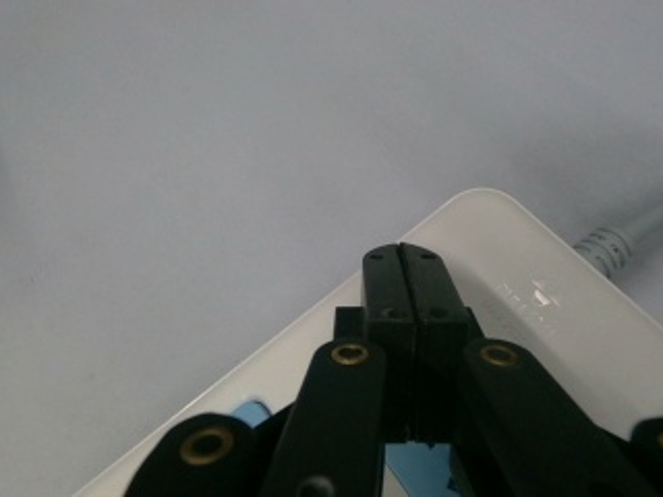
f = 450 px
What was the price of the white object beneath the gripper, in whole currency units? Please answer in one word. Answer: Unknown
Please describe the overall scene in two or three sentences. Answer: A black gripper with its jaws closed extends from the bottom of the photo over a white, round-cornered object with some blue parts. A pale cable is attached to the object on the right side. Both rest on a plain, light grey surface.
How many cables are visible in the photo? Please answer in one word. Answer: One
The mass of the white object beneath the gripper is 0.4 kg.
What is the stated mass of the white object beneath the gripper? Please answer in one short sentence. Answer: The stated mass of the white object is 0.4 kg.
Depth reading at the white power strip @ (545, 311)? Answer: ~10.4 centimetres.
